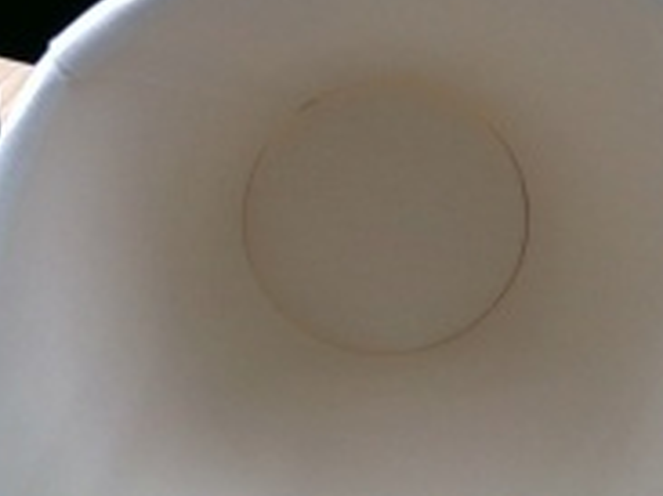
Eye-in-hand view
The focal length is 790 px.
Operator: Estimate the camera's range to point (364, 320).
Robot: around 168mm
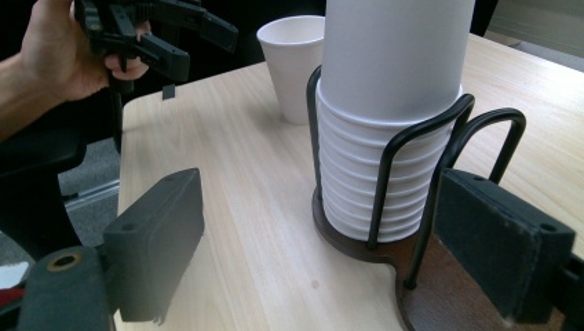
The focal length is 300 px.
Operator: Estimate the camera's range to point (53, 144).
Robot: around 391mm
